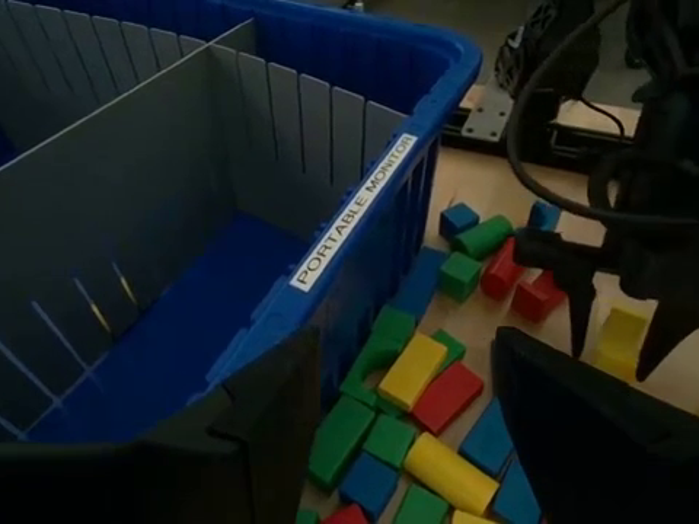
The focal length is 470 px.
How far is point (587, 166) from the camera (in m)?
0.578
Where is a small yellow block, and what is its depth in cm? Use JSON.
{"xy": [414, 370], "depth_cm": 36.8}
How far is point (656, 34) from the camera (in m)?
0.287
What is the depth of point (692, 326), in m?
0.328
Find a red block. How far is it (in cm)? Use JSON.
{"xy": [456, 386], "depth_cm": 37.2}
